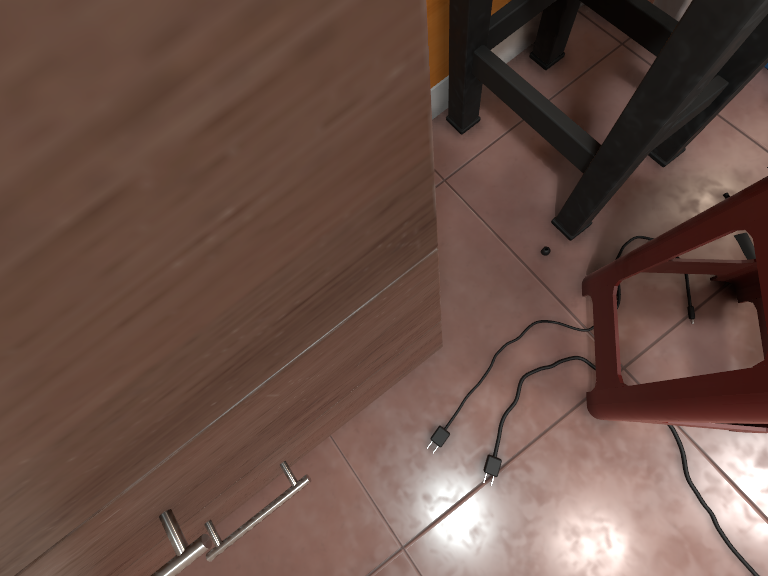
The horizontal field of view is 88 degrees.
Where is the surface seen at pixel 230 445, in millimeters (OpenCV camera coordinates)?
(-108, 111, 280)

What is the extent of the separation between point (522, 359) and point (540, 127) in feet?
1.305

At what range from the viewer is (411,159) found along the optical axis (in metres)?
0.128

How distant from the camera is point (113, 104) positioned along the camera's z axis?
60 millimetres

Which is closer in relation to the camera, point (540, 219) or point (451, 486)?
point (451, 486)

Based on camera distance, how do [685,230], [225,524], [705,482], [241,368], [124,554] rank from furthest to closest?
1. [225,524]
2. [705,482]
3. [685,230]
4. [124,554]
5. [241,368]

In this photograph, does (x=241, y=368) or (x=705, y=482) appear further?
(x=705, y=482)

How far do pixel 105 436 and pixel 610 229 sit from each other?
2.730ft

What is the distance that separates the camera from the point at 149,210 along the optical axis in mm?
80

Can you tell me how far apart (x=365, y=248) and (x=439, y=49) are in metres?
0.707

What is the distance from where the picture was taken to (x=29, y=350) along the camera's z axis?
0.293ft

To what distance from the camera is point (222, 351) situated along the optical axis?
0.152m

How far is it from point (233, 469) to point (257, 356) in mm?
237

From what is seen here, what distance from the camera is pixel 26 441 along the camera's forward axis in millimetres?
117

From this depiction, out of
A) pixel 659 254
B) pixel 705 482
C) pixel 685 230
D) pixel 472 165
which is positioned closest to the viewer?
pixel 685 230

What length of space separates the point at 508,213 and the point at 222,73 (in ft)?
2.596

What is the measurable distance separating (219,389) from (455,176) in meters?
0.748

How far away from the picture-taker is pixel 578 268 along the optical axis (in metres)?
0.752

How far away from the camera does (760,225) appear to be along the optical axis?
349 mm

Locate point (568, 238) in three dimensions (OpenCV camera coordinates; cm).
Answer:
(35.3, -9.5, 76.3)

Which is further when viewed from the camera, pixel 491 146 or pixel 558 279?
pixel 491 146

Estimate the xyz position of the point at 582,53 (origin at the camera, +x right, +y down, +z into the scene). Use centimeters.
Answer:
(43.2, -51.1, 86.7)

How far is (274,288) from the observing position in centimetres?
13.8
